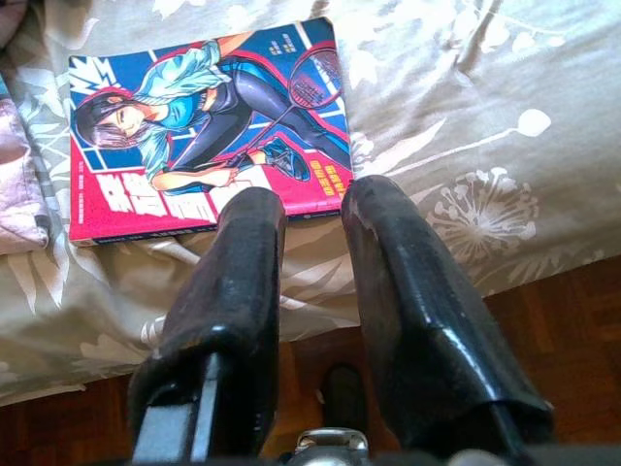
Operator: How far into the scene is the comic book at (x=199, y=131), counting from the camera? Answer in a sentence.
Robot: In this image, the depth of the comic book at (x=199, y=131) is roughly 26.8 centimeters.
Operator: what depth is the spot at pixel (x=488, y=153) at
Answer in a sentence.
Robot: The z-distance from the camera to the spot at pixel (x=488, y=153) is 26.9 centimeters.
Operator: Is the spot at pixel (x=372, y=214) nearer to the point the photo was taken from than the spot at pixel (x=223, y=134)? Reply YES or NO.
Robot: YES
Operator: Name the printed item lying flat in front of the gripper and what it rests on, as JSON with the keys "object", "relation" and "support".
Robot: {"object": "comic book", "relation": "on", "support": "floral-patterned fabric"}
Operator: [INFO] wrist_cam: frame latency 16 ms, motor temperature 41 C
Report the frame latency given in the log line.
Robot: 16 ms
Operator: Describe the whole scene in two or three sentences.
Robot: Two glossy black gripper fingers reach over a surface covered in beige fabric with pale flower and leaf designs. A colourful comic book lies on the fabric, its cover showing an illustrated dark-haired character with a racket. A brown wooden floor shows below the edge of the fabric, and part of a pinkish item is at the left.
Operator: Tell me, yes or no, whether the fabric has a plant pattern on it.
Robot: Yes, it does.
